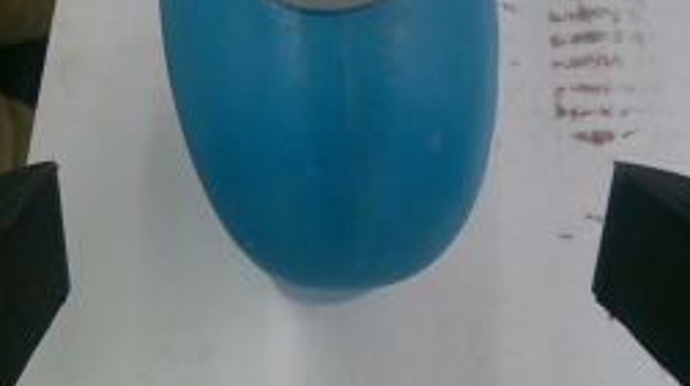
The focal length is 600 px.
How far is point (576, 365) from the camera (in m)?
0.223
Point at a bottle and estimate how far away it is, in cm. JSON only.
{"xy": [332, 31], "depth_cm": 7.7}
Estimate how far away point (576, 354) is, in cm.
22.4
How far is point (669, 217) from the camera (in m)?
0.079
